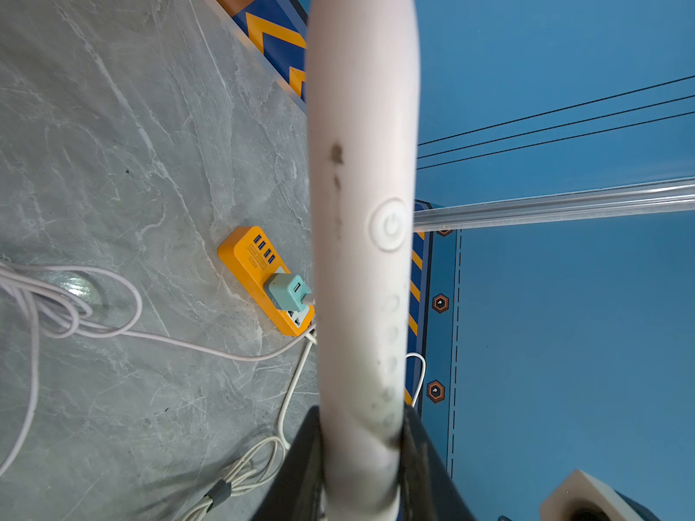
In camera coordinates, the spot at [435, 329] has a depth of 732 millimeters.
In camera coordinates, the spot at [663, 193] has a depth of 537 millimeters.
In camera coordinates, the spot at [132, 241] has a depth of 284 millimeters.
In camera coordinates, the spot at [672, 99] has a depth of 386 millimeters.
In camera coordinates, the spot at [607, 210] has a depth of 589 millimeters.
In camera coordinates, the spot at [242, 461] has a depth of 373 millimeters.
